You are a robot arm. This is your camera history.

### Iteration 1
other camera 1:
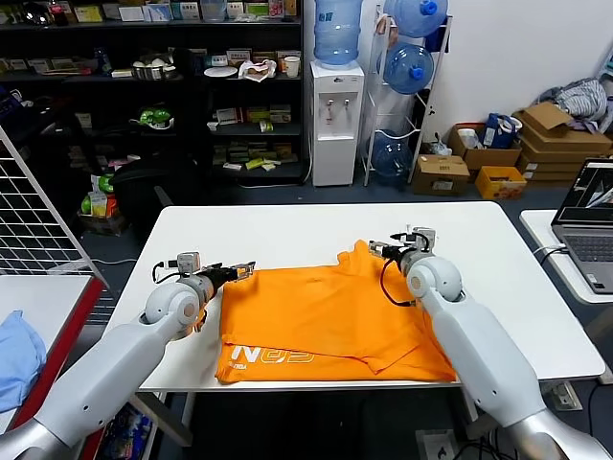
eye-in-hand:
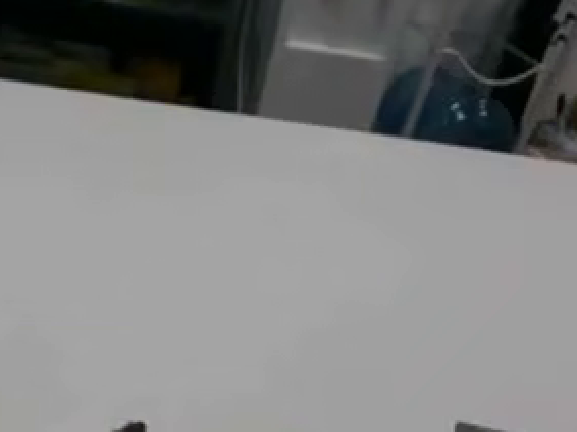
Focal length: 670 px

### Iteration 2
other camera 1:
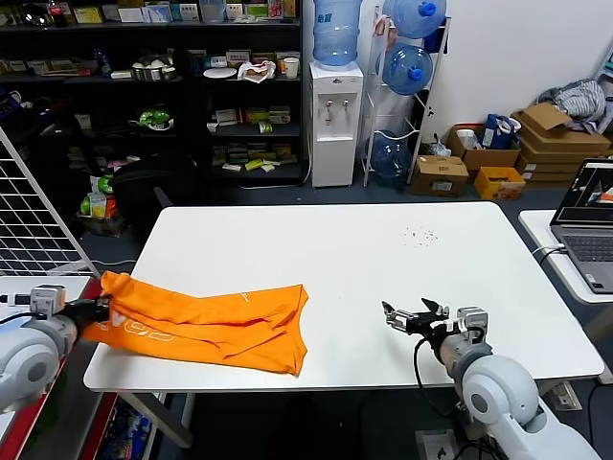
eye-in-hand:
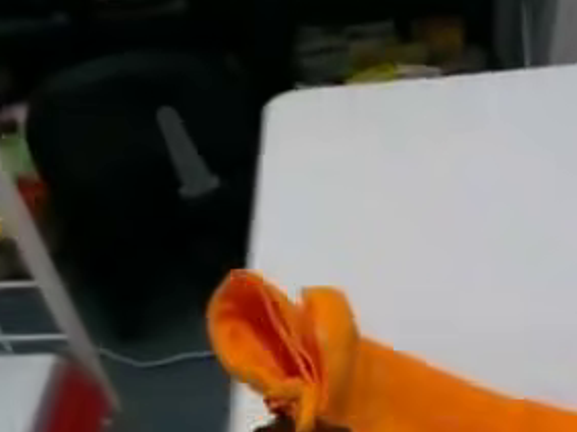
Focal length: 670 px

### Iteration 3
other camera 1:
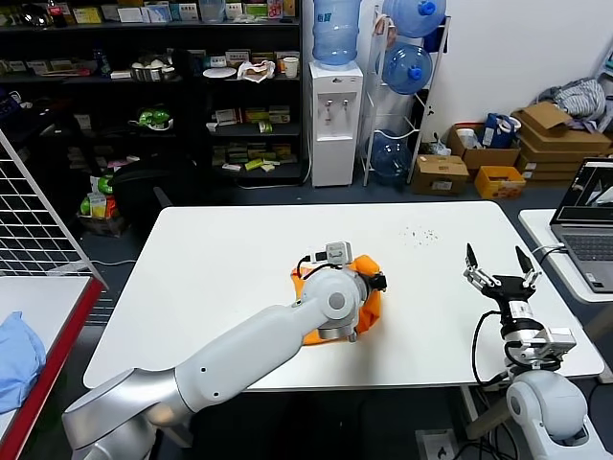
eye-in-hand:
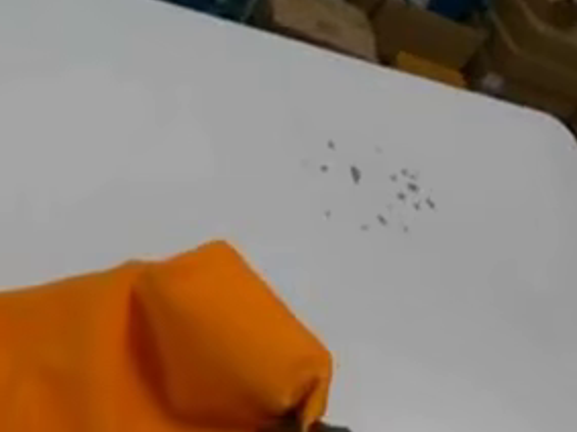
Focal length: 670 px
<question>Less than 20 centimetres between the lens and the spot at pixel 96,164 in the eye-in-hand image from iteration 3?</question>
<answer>no</answer>
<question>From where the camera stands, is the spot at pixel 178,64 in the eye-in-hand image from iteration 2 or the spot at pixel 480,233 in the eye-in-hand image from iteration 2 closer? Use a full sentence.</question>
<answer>Of the spot at pixel 480,233 in the eye-in-hand image from iteration 2 and the spot at pixel 178,64 in the eye-in-hand image from iteration 2, the one nearer the lens is the spot at pixel 480,233 in the eye-in-hand image from iteration 2.</answer>
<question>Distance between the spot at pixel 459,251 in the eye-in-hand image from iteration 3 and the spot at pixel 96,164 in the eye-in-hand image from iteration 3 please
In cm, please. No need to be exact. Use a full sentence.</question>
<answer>The segment joining the spot at pixel 459,251 in the eye-in-hand image from iteration 3 and the spot at pixel 96,164 in the eye-in-hand image from iteration 3 has a length of 28 centimetres.</answer>
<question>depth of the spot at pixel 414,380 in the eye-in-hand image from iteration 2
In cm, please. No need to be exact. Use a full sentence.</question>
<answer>The image puts the spot at pixel 414,380 in the eye-in-hand image from iteration 2 at a depth of 29 centimetres.</answer>
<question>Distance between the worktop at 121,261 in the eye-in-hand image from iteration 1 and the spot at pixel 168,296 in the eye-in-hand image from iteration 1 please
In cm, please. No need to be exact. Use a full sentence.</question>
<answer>The distance from the worktop at 121,261 in the eye-in-hand image from iteration 1 to the spot at pixel 168,296 in the eye-in-hand image from iteration 1 is 3 centimetres.</answer>
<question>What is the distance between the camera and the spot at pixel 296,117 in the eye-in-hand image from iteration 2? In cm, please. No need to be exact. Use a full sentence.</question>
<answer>The spot at pixel 296,117 in the eye-in-hand image from iteration 2 appears at a camera distance of 60 centimetres.</answer>
